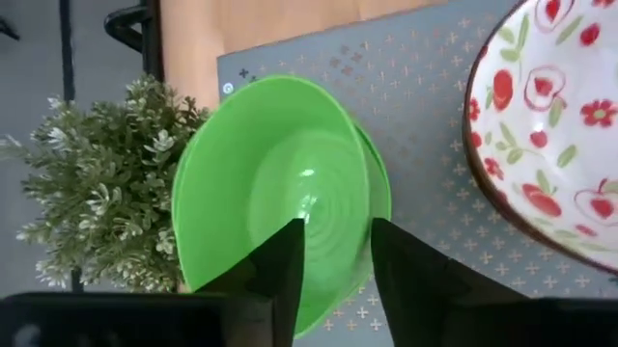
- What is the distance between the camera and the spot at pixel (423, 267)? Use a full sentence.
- From the lens, the spot at pixel (423, 267) is about 73mm away.
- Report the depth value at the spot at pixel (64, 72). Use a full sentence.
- Along the camera's viewing axis, the spot at pixel (64, 72) is 1638mm out.
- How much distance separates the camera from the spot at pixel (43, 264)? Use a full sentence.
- From the lens, the spot at pixel (43, 264) is about 240mm away.
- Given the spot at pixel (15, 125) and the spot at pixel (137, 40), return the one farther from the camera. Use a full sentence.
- Comparing how far the spot at pixel (15, 125) and the spot at pixel (137, 40) are from the camera, the farther is the spot at pixel (15, 125).
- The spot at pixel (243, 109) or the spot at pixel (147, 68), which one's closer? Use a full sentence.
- Between the spot at pixel (147, 68) and the spot at pixel (243, 109), the one closer to the camera is the spot at pixel (243, 109).
